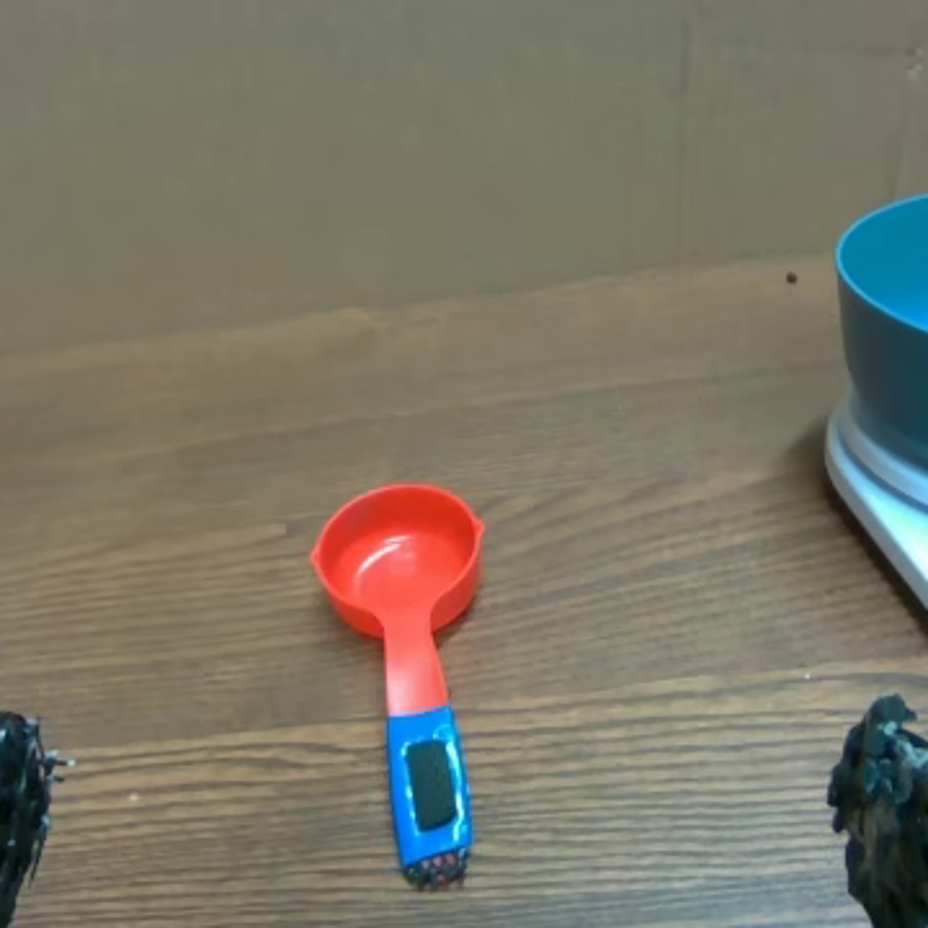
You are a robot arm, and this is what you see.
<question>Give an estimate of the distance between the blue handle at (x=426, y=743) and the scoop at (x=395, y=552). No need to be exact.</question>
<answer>About 0.10 m.</answer>
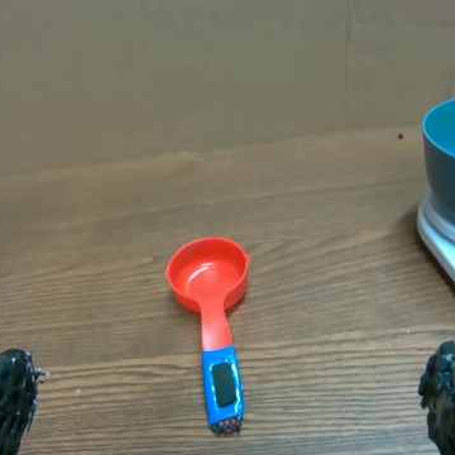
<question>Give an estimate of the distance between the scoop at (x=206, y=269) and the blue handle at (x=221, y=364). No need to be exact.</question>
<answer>About 0.10 m.</answer>
